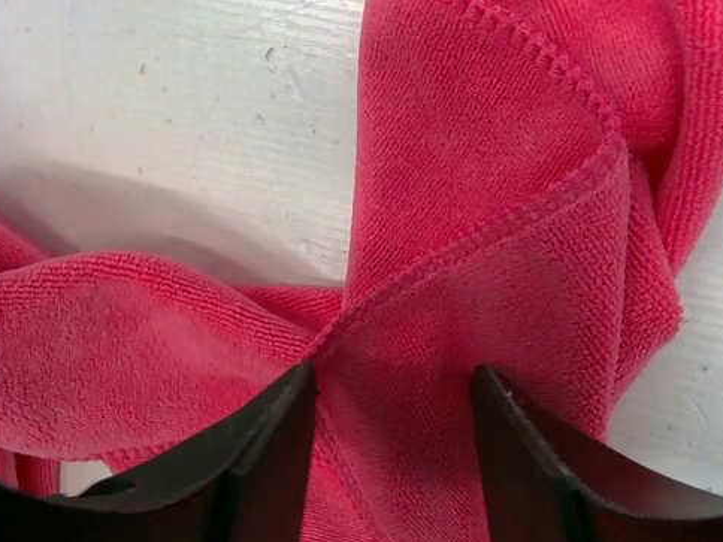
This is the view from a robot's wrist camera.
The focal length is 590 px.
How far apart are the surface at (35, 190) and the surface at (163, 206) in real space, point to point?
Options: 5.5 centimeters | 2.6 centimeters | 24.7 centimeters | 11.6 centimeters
5.5 centimeters
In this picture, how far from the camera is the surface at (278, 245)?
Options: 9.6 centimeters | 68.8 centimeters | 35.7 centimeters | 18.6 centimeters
18.6 centimeters
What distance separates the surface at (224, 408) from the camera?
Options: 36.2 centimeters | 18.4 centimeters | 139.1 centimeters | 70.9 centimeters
18.4 centimeters
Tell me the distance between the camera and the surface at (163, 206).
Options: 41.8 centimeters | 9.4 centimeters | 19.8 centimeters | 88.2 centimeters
19.8 centimeters
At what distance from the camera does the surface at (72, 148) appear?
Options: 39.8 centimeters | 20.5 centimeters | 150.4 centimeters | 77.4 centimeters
20.5 centimeters
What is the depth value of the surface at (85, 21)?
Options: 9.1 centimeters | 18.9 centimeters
18.9 centimeters
